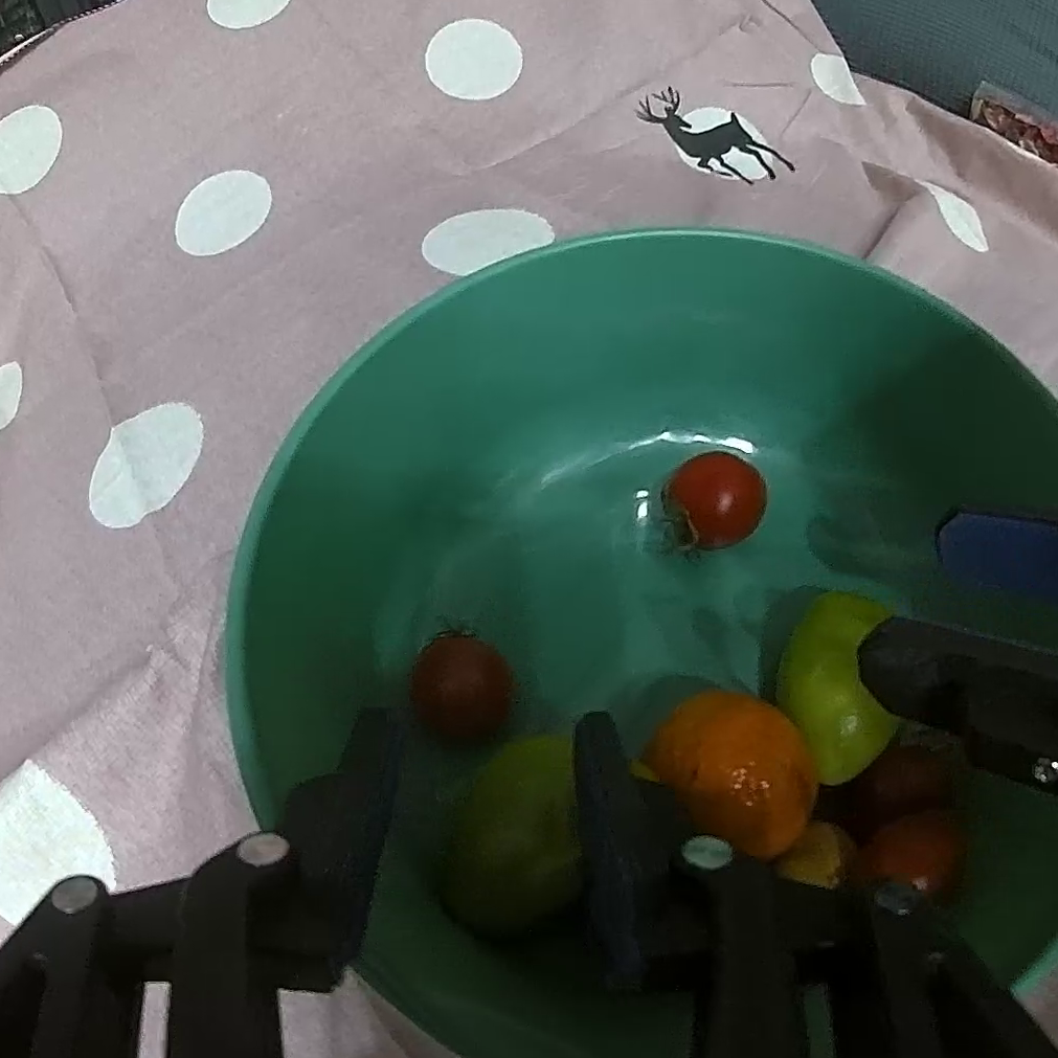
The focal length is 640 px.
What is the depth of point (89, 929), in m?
0.06
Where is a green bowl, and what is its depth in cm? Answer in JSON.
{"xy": [387, 378], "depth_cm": 15.7}
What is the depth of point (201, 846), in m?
0.16
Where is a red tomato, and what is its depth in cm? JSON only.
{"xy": [714, 500], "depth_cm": 18.0}
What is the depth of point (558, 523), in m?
0.20
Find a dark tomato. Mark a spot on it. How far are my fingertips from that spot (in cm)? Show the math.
Where the fingertips would meet: pixel (492, 737), depth: about 13.1 cm
Dark tomato: pixel (460, 689), depth: about 16.4 cm
Forward = object depth - fingertip depth = 16.4 - 13.1 = 3.3 cm
Right of the fingertips: about -0.8 cm
Down from the fingertips: about -0.4 cm
Total distance = sqrt(forward^2 + right^2 + down^2) = sqrt(3.3^2 + (-0.8)^2 + (-0.4)^2) = 3.4 cm
